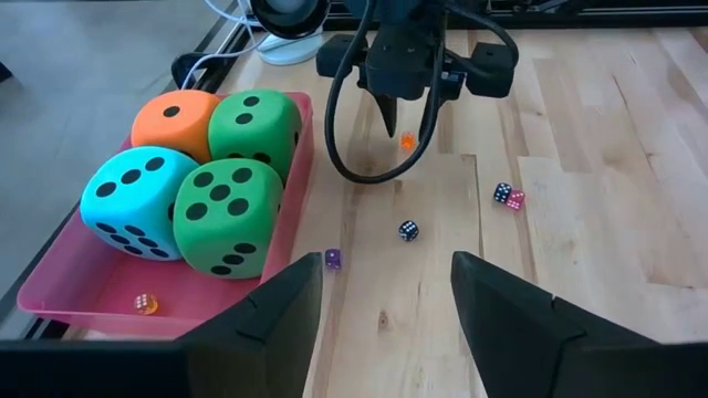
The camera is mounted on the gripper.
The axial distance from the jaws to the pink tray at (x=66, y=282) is 16.8 centimeters.
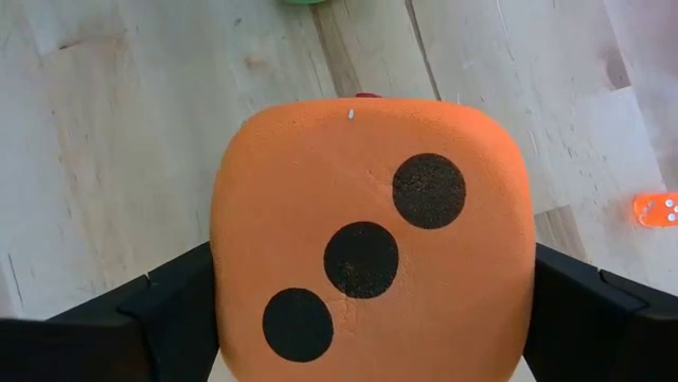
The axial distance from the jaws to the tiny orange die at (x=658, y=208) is 3.9 centimeters.
